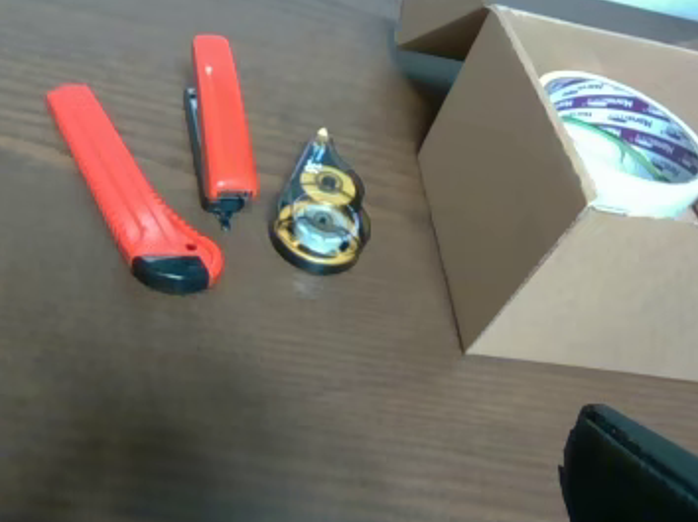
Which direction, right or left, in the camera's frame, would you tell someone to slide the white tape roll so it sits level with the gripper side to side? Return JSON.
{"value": "left"}

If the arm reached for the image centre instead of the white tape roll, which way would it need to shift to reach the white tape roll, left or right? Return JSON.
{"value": "right"}

